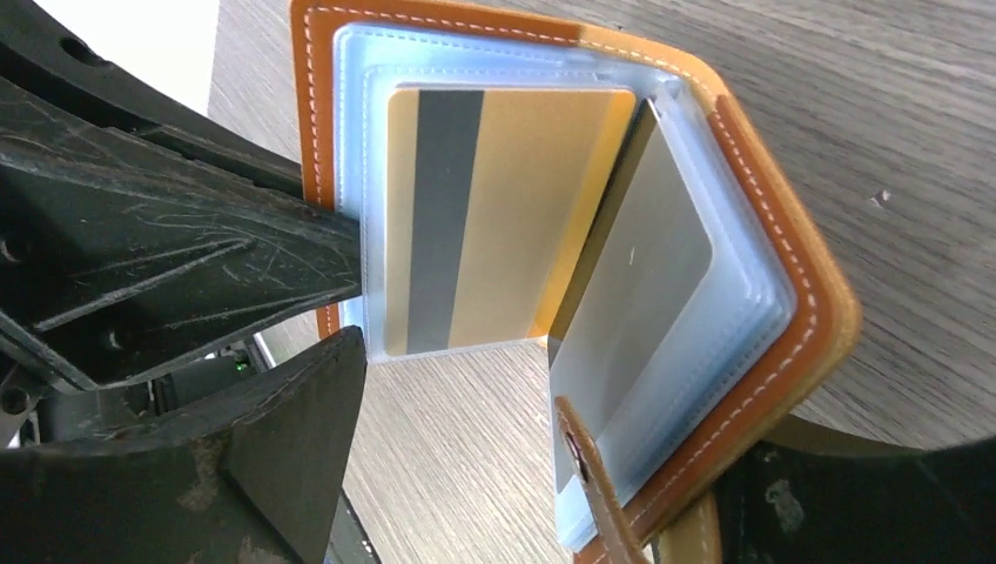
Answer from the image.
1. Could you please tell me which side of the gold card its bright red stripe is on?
The stripe is dark grey, not red; it's on the left.
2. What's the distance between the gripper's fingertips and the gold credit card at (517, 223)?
Close to 1.7 in.
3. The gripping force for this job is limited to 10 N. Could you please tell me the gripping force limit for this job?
10 N
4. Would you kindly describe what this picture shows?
A black gripper is close to an open brown card holder with clear sleeves and cards inside, above a surface with a wood-grain look.
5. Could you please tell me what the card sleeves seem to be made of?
They seem to be made of clear, flexible plastic.
